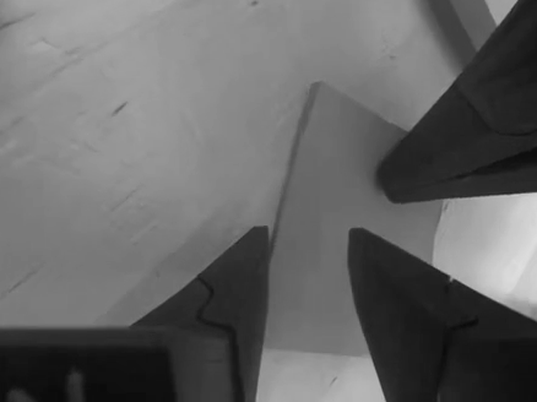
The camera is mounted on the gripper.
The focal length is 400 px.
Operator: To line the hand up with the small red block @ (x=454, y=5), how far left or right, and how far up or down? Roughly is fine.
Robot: Slide 6 cm to the right and 6 cm up.
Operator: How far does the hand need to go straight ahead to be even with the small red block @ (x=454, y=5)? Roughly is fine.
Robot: 5 cm in the pointing direction.
